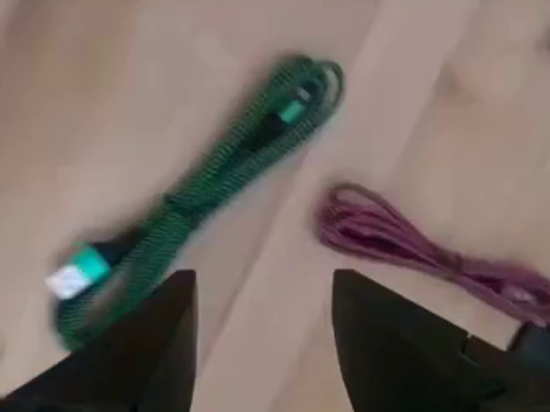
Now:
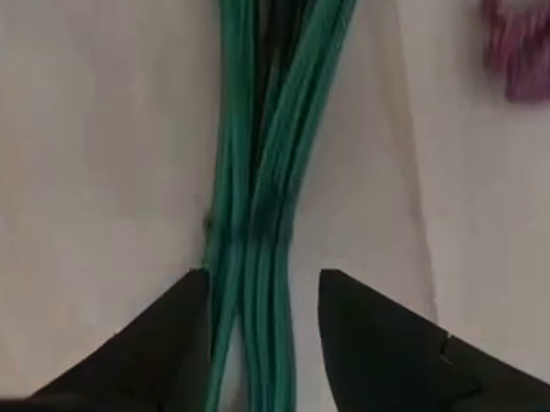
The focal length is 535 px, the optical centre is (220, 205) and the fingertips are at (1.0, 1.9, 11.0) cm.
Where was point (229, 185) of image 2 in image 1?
[189, 190]
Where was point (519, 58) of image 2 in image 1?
[332, 219]
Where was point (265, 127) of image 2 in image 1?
[223, 176]
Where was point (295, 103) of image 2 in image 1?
[250, 168]
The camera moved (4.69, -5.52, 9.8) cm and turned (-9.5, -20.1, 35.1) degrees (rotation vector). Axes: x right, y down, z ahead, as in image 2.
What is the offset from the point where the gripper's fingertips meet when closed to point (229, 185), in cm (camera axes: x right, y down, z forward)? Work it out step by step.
Same point in image 1: (189, 190)
Lens distortion: small
Without the rotation = (189, 190) rotated by (9.5, 20.1, -35.1) degrees = (339, 66)
Disparity in y = 66 − 185 = -119 px
Pixels from centre = 66 − 205 = -139 px
Depth = (focal length × move down − pixels from centre × move ahead) ÷ disparity = (535 × (-5.52) − (-139) × 9.8) ÷ (-119) = (-2953.2 − (-1362.2)) ÷ (-119) = -1591 ÷ (-119) = 13.4 cm
Right of the camera = (x − centre x) × depth ÷ focal length = (229 − 220) × 13.4 ÷ 535 = 0.2 cm
Down from the camera = (y − centre y) × depth ÷ focal length = (185 − 205) × 13.4 ÷ 535 = -0.5 cm
From the fingertips = (right, down, depth) − fingertips = (0.2, -0.5, 13.4) − (1.0, 1.9, 11.0) = (-0.8, -2.4, 2.4) cm
Is that point where the fingertips would close? no
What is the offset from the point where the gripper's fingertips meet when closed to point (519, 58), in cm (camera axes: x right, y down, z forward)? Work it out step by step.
Same point in image 1: (332, 219)
Lens distortion: small
Without the rotation = (332, 219) rotated by (9.5, 20.1, -35.1) degrees = (501, -12)
Disparity in y = -12 − 58 = -70 px
Pixels from centre = -12 − 205 = -217 px
Depth = (focal length × move down − pixels from centre × move ahead) ÷ disparity = (535 × (-5.52) − (-217) × 9.8) ÷ (-70) = (-2953.2 − (-2126.6)) ÷ (-70) = -826.6 ÷ (-70) = 11.8 cm
Right of the camera = (x − centre x) × depth ÷ focal length = (519 − 220) × 11.8 ÷ 535 = 6.6 cm
Down from the camera = (y − centre y) × depth ÷ focal length = (58 − 205) × 11.8 ÷ 535 = -3.2 cm
From the fingertips = (right, down, depth) − fingertips = (6.6, -3.2, 11.8) − (1.0, 1.9, 11.0) = (5.6, -5.1, 0.8) cm
Is that point where the fingertips would close? no
